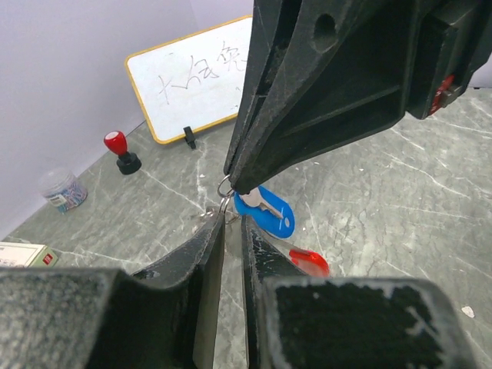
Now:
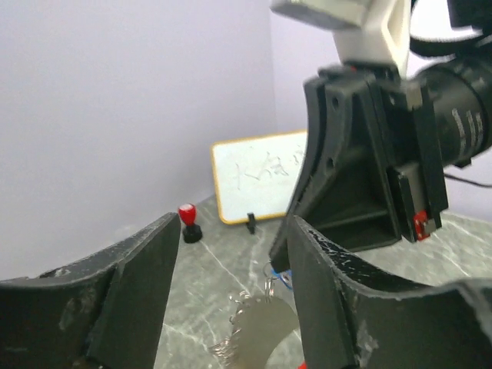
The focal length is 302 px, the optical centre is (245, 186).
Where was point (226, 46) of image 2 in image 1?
out of view
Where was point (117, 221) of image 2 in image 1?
[38, 170]
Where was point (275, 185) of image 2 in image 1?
[207, 91]
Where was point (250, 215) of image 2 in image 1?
[186, 129]
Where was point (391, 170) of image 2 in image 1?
moved
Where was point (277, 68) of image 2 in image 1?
out of view
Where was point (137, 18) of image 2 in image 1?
out of view
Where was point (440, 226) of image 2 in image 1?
moved
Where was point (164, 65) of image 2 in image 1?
out of view
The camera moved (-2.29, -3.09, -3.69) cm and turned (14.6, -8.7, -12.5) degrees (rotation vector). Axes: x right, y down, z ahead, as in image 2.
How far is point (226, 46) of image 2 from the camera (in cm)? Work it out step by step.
Same point in image 1: out of view, so can't triangulate
Estimated depth ≈ 70.9 cm
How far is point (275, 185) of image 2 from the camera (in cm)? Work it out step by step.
Same point in image 1: (207, 91)
Lens distortion: small
Corrected for the turn = (207, 91) rotated by (-14.6, 8.7, 12.5) degrees = (266, 170)
Shift in y = 170 - 185 = -15 px
Pixels from centre = 170 - 186 = -16 px
Depth = (focal length · move down - pixels from centre · move ahead) / shift = (302 · (-3.09) - (-16) · (-3.69)) / (-15) = (-933.18 - 59.04) / (-15) = -992.22 / (-15) = 66.1 cm
